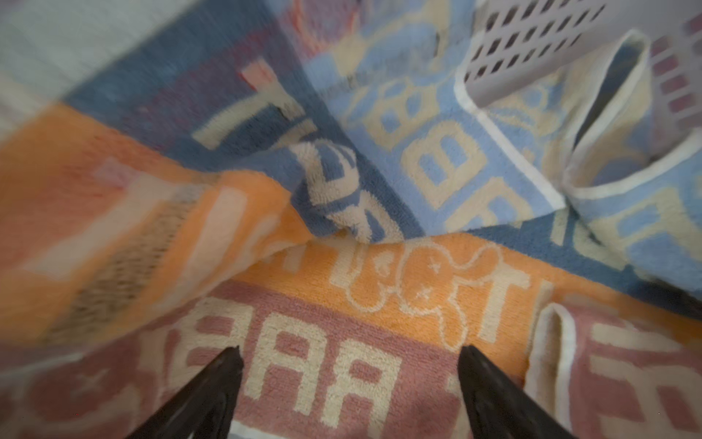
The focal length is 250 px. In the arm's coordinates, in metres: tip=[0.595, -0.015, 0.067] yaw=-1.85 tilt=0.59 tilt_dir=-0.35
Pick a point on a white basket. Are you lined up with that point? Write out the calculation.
White basket: pixel (539, 34)
Where the gripper would land: (342, 328)
Error right in the image ~ 0.091 m
Error up in the image ~ 0.132 m
Image right, in the arm's axes = (cos(yaw), sin(yaw)) = (cos(-1.85), sin(-1.85)) = (-0.276, -0.961)
Image up, in the arm's axes = (-sin(yaw), cos(yaw)) = (0.961, -0.276)
Move = error right * image right + error up * image up = 0.091 * (-0.276, -0.961) + 0.132 * (0.961, -0.276) = (0.102, -0.124) m
Target = tip + move = (0.595, -0.015) + (0.102, -0.124) = (0.697, -0.139) m
Length of the move = sqrt(0.102**2 + (-0.124)**2) = 0.161 m
Lined up (within 0.02 m)? 0.161 >= 0.02, so no
